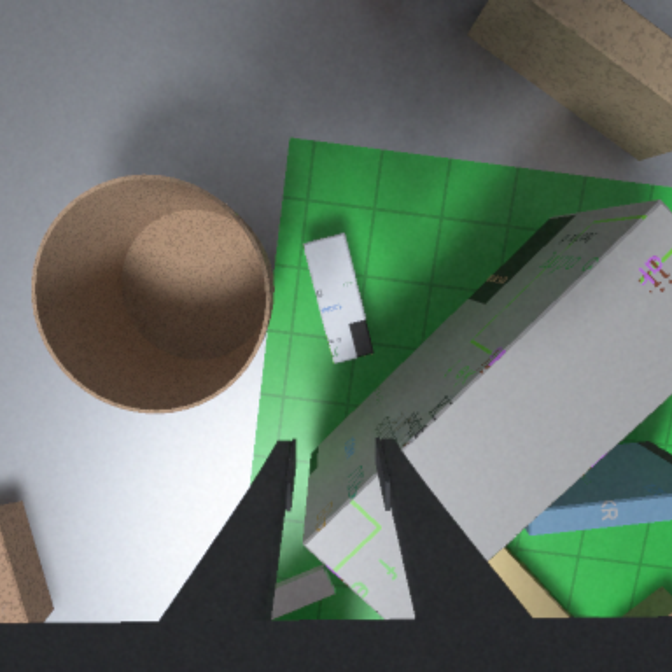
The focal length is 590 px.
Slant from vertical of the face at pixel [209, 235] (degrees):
90
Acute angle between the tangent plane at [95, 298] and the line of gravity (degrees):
5
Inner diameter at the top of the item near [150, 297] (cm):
7.4
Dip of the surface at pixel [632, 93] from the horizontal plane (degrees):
90
